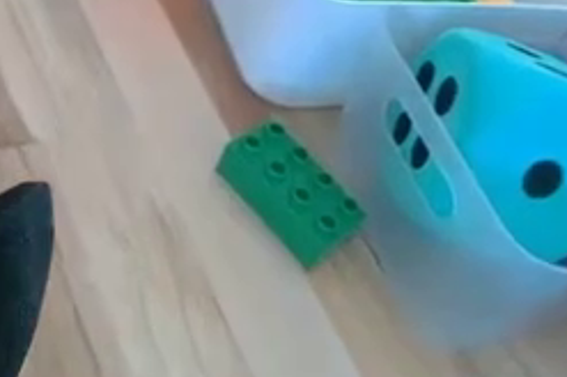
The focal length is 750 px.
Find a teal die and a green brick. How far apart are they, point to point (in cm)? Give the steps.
Teal die: at (540, 122), depth ≈ 29.4 cm
Green brick: at (269, 168), depth ≈ 32.8 cm
Difference in the image plane ≈ 10.8 cm
Depth difference = 32.8 - 29.4 = 3.4 cm
Distance = √(difference in the image plane² + depth difference²) = √(10.8² + 3.4²) = 11.3 cm
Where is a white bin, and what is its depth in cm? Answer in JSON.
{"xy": [294, 31], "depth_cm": 34.9}
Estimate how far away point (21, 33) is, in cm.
36.6
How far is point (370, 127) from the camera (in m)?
0.34
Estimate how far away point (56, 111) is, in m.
0.34
